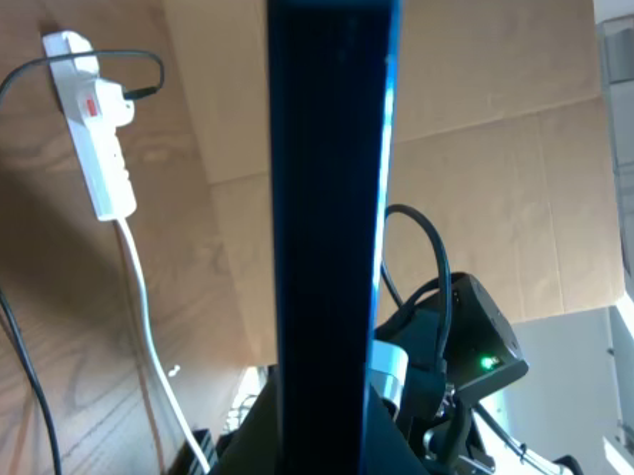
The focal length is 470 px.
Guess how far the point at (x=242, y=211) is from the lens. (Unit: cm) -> Maybe 98.5 cm.
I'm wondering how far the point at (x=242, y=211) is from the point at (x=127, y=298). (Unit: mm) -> They're about 445 mm apart.
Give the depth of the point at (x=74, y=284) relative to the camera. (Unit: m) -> That's 0.470 m.
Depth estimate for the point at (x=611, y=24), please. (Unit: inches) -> About 113.5 in from the camera.
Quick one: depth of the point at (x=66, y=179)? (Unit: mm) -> Approximately 492 mm.
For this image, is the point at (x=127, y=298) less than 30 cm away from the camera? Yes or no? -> No
